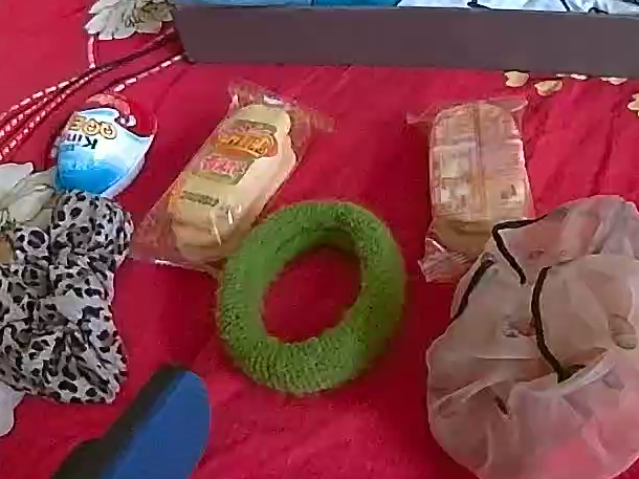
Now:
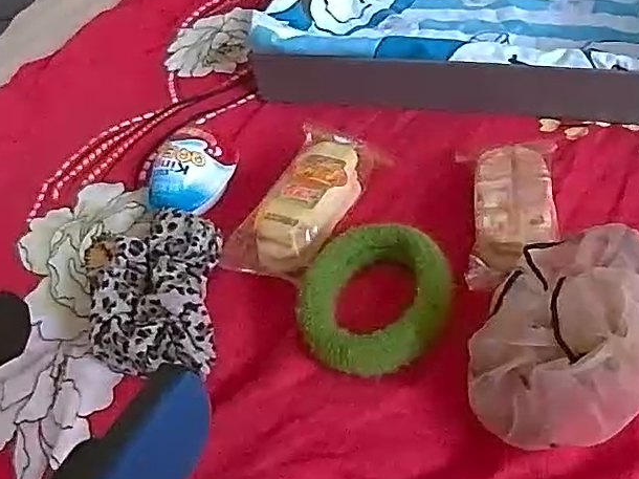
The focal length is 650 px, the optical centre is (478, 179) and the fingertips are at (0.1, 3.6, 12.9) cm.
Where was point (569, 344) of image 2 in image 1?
[557, 356]
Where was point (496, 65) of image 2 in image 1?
[453, 10]
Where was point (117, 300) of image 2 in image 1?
[11, 304]
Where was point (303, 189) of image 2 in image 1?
[226, 161]
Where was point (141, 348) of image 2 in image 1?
[37, 364]
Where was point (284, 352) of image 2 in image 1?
[204, 366]
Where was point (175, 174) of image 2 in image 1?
[83, 149]
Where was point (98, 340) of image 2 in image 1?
out of view
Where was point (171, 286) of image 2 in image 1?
[69, 287]
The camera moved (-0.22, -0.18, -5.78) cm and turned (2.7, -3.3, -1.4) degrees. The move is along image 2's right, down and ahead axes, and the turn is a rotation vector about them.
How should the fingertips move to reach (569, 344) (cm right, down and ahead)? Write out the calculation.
In image 1: (557, 356)
Lens distortion: small
Corrected for the turn = (557, 356) rotated by (-2.7, 3.3, 1.4) degrees = (592, 393)
Shift in y = 393 − 344 = 49 px
Pixels from centre = 393 − 179 = 214 px
Depth = (focal length × move down − pixels from centre × move ahead) ÷ shift = (650 × (-0.18) − 214 × (-5.78)) ÷ 49 = (-117 − (-1236.92)) ÷ 49 = 1119.92 ÷ 49 = 22.9 cm
Right of the camera ≈ 3.3 cm
Down from the camera ≈ 6.0 cm
From the fingertips = (right, down, depth) − fingertips = (3.3, 6.0, 22.9) − (0.1, 3.6, 12.9) = (3.2, 2.4, 10.0) cm
Between the fingers? no
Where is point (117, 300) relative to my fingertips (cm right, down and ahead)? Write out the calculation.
In image 1: (11, 304)
Lens distortion: too large to triangulate
Estimated depth ≈ 26.0 cm
Right of the camera ≈ -16.5 cm
Down from the camera ≈ 5.5 cm
From the fingertips = (right, down, depth) − fingertips = (-16.5, 5.5, 26.0) − (0.1, 3.6, 12.9) = (-16.6, 1.9, 13.1) cm
Between the fingers? no
